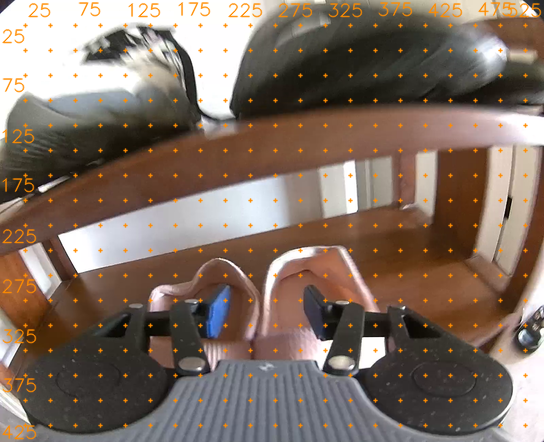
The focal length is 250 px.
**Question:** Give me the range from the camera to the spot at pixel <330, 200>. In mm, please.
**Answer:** 520 mm

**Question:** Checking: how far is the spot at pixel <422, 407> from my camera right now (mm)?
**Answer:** 38 mm

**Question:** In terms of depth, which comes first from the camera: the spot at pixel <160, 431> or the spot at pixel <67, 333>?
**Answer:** The spot at pixel <160, 431>

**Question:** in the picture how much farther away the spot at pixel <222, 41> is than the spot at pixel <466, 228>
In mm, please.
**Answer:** 91 mm

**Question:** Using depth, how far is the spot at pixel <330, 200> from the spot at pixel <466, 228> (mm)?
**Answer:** 297 mm

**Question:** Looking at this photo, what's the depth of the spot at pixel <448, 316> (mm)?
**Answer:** 202 mm

